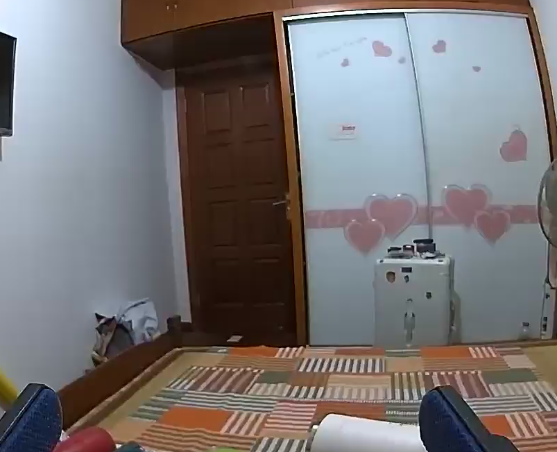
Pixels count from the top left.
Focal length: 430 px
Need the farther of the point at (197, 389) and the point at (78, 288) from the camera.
The point at (78, 288)
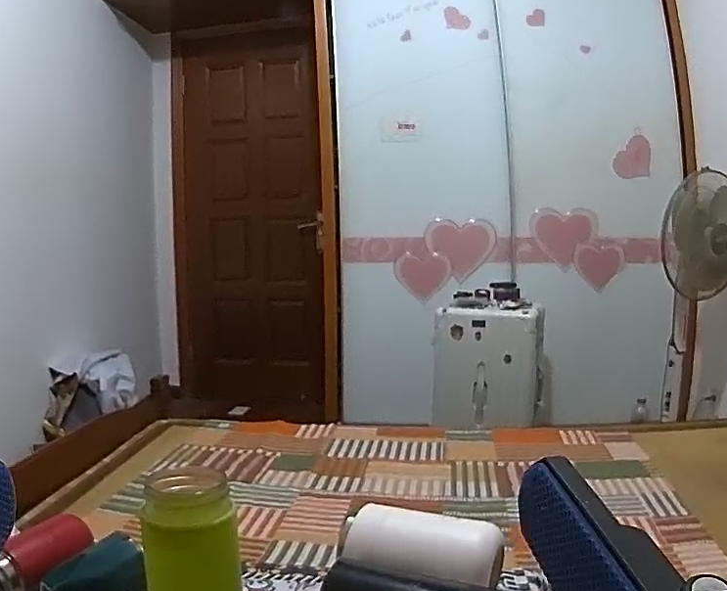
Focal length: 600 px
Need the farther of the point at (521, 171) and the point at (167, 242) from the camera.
The point at (167, 242)
